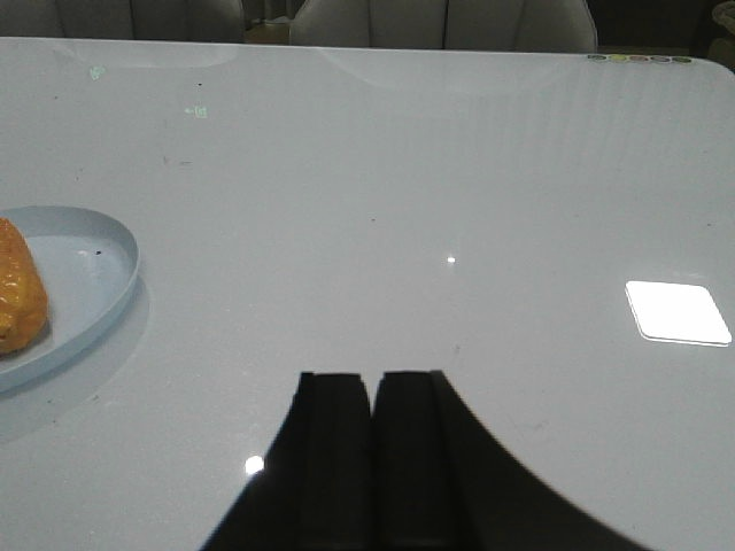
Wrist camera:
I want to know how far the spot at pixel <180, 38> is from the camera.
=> 109.6 cm, roughly.
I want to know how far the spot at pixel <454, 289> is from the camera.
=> 37.7 cm, roughly.
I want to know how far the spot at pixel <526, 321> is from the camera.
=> 35.2 cm, roughly.
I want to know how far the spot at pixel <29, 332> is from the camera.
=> 31.7 cm, roughly.
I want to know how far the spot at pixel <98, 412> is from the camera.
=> 29.6 cm, roughly.
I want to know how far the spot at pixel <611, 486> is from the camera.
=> 26.3 cm, roughly.
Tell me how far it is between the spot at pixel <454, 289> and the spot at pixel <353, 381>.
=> Close to 27.7 cm.
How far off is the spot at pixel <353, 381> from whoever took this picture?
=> Maybe 10.7 cm.
